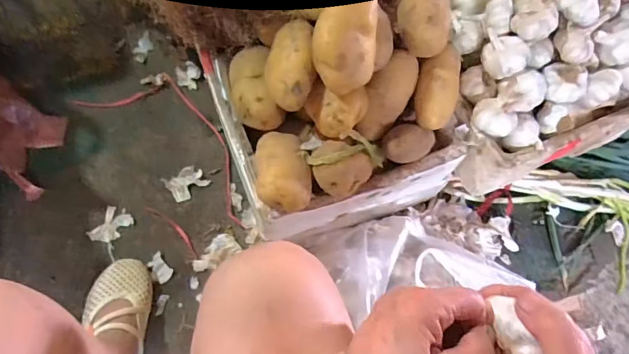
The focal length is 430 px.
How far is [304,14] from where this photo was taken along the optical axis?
0.54 metres

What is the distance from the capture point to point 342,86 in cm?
49.1

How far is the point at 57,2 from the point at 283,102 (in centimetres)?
74.5

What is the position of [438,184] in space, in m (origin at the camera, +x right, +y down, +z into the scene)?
(0.213, 0.013, 0.748)

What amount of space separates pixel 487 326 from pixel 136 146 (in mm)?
763

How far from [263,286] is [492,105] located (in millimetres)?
425

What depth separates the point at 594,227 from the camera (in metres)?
0.83

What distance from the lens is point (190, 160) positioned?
33.97 inches

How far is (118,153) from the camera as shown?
33.92 inches

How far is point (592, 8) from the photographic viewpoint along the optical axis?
1.854ft

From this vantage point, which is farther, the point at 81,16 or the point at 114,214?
the point at 81,16

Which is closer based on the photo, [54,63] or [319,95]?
[319,95]

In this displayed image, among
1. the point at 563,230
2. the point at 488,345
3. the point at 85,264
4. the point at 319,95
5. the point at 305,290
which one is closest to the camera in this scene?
the point at 488,345

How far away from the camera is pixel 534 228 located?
0.83 m

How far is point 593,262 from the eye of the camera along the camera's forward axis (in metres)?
0.81

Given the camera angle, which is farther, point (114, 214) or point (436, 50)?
point (114, 214)

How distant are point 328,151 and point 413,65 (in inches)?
6.70

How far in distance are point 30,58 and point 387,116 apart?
82.2cm

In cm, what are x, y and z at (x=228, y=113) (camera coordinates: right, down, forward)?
(-11.8, -8.8, 59.9)

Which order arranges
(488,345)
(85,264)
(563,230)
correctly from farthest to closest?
(563,230), (85,264), (488,345)

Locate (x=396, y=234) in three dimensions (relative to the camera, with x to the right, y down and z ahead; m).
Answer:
(0.133, 0.093, 0.704)

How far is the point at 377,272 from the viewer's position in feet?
2.07

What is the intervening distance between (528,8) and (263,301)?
512 mm
